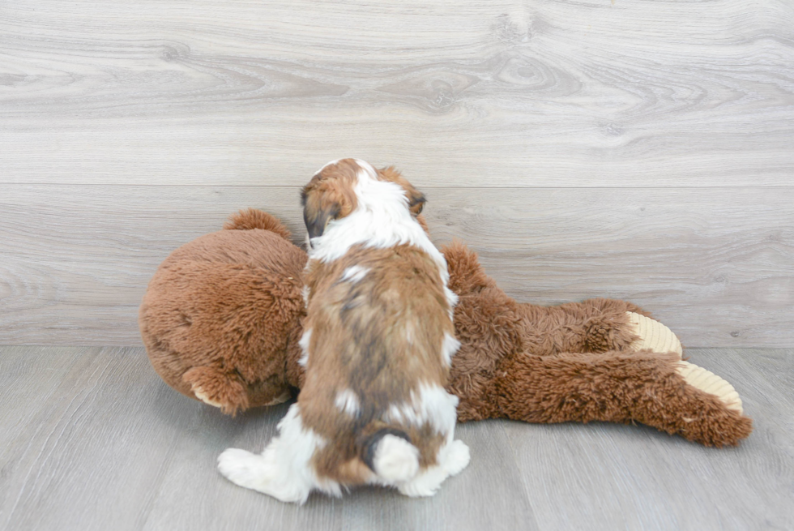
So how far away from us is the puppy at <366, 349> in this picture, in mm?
542
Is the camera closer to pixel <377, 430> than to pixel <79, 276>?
Yes
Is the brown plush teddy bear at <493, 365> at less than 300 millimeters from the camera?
No
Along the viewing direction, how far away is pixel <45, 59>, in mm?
685
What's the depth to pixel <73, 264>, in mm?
751
